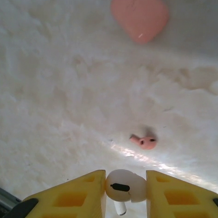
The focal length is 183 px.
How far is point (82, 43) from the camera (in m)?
0.23
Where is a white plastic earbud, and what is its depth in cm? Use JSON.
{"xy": [132, 188], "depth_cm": 8.2}
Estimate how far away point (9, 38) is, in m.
0.27
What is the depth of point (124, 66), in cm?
21.3
